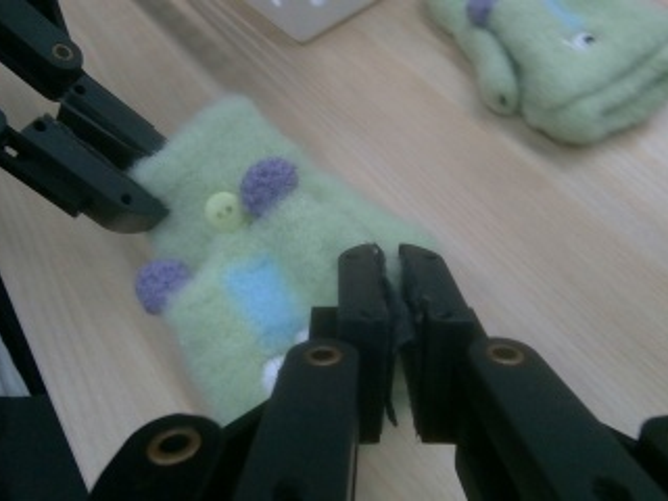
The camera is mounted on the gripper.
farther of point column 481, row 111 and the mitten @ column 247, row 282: Point column 481, row 111.
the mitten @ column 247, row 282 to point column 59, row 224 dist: 12.3 cm.
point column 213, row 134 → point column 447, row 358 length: 8.5 cm.
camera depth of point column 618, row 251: 15.8 cm.
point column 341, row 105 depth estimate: 20.2 cm.
